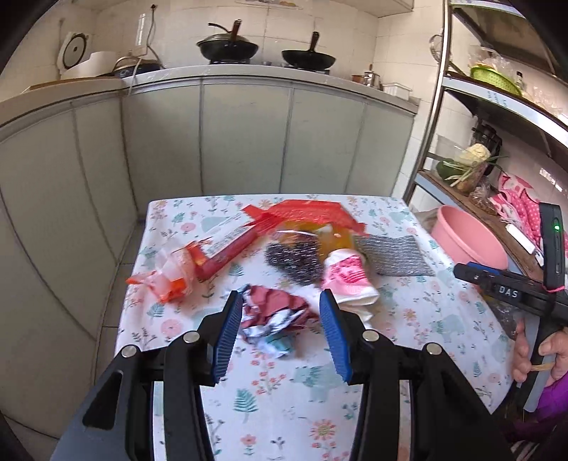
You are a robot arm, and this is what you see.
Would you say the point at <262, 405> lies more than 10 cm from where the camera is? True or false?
true

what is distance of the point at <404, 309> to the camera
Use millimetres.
236 mm

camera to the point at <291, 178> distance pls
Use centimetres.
109.9 cm

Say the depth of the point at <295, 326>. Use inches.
6.8 in

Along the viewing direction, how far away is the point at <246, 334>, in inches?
6.9 in

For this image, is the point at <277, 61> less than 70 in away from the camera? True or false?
true

